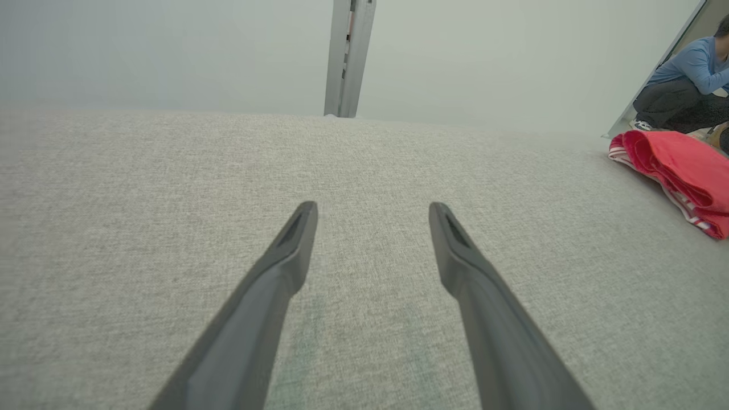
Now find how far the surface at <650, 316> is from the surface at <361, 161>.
22.8 centimetres

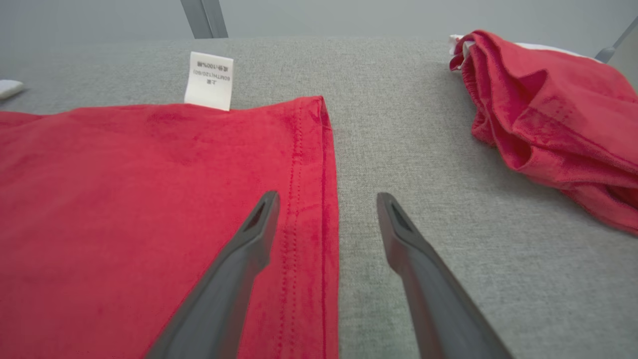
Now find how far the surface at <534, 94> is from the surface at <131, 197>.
20.8 centimetres

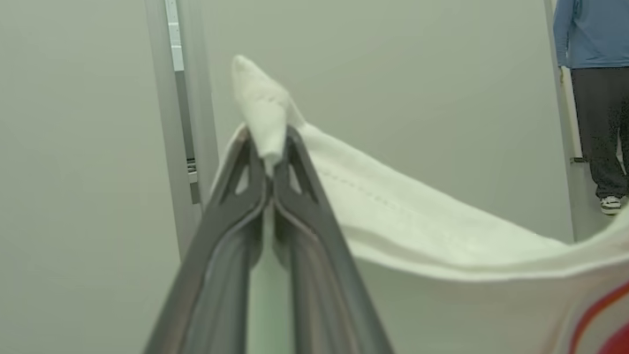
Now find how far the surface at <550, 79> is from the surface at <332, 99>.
69.0 centimetres

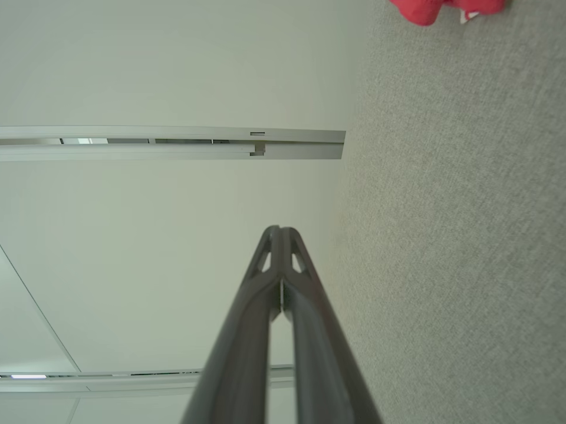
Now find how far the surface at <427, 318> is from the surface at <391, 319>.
5.7 centimetres

